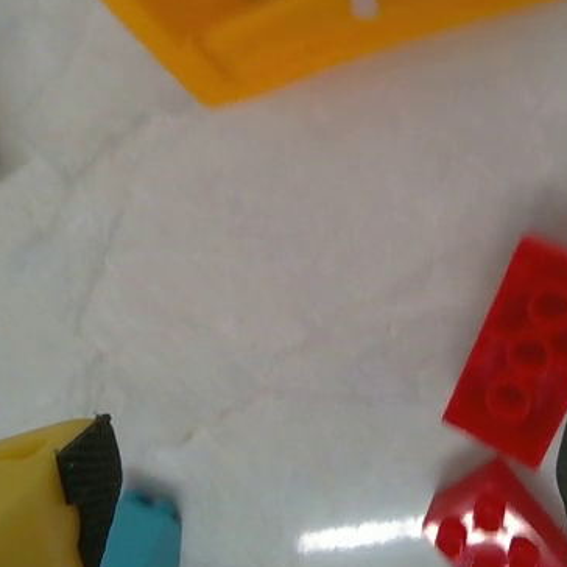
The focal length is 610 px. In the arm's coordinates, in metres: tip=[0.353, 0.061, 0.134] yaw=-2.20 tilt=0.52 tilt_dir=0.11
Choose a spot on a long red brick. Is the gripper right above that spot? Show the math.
Long red brick: at (535, 351)
Going straight down, the gripper lands at: (466, 292)
Error right in the picture ≈ 0.024 m
Error up in the picture ≈ -0.012 m
Picture right, in the arm's axes = (cos(yaw), sin(yaw)) = (cos(-2.20), sin(-2.20)) = (-0.589, -0.808)
Picture up, in the arm's axes = (-sin(yaw), cos(yaw)) = (0.808, -0.589)
Move = error right · picture right + error up · picture up = 0.024 · (-0.589, -0.808) + (-0.012) · (0.808, -0.589) = (-0.024, -0.012) m
Goal = tip + move = (0.353, 0.061) + (-0.024, -0.012) = (0.329, 0.049) m
Length of the move = √((-0.024)² + (-0.012)²) = 0.027 m
Lined up (within 0.02 m)? 0.027 ≥ 0.02, so no
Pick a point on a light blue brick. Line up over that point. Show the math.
Light blue brick: at (140, 542)
Going straight down, the gripper lands at: (466, 292)
Error right in the picture ≈ -0.128 m
Error up in the picture ≈ -0.111 m
Picture right, in the arm's axes = (cos(yaw), sin(yaw)) = (cos(-2.20), sin(-2.20)) = (-0.589, -0.808)
Picture up, in the arm's axes = (-sin(yaw), cos(yaw)) = (0.808, -0.589)
Move = error right · picture right + error up · picture up = -0.128 · (-0.589, -0.808) + (-0.111) · (0.808, -0.589) = (-0.014, 0.169) m
Goal = tip + move = (0.353, 0.061) + (-0.014, 0.169) = (0.339, 0.230) m
Length of the move = √((-0.014)² + 0.169²) = 0.170 m
Lined up to begin with (within 0.02 m)? 0.170 ≥ 0.02, so no
